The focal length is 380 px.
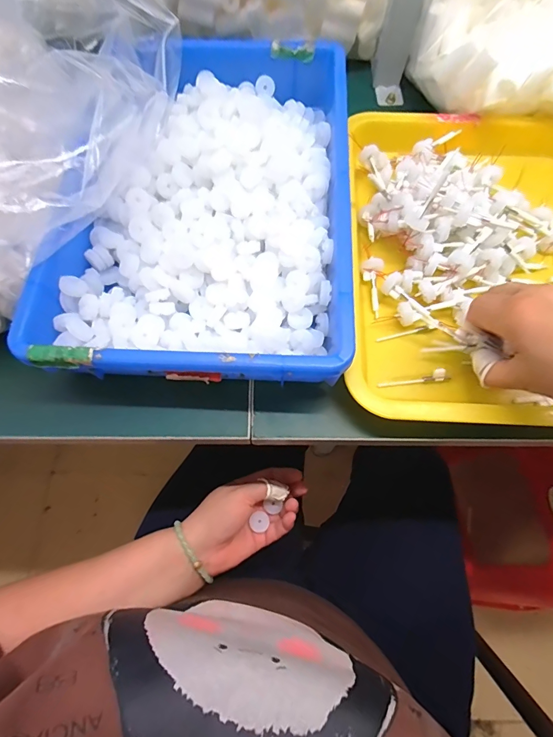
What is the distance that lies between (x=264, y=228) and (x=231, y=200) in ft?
0.137

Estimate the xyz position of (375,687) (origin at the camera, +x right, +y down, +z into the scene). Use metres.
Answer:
(0.064, 0.208, 0.247)

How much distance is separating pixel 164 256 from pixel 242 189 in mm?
95

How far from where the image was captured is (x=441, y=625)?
0.441 meters

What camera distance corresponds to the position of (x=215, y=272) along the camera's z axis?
32.3cm

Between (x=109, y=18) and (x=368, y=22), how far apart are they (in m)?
0.278

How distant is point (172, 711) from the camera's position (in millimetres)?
203

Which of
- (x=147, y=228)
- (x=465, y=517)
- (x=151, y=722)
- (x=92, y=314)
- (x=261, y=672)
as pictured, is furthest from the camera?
(x=465, y=517)

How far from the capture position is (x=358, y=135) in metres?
0.402

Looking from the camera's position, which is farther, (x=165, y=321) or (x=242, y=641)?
(x=165, y=321)

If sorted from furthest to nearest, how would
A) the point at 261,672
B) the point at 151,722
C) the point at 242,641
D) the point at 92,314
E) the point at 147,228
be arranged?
the point at 147,228, the point at 92,314, the point at 242,641, the point at 261,672, the point at 151,722

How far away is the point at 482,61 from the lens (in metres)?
0.371

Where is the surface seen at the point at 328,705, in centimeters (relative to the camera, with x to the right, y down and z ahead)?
(3.0, 19.6, 21.9)

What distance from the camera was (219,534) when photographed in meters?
0.358

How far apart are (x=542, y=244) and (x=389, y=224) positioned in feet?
0.478

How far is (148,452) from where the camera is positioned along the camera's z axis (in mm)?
990

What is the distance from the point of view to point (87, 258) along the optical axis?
344 mm

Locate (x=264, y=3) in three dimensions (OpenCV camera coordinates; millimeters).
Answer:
(-13, -392, 425)

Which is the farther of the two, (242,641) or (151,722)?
(242,641)

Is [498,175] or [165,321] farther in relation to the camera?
[498,175]

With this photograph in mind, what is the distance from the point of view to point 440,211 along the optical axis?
333 mm

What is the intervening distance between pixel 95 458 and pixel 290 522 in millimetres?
779
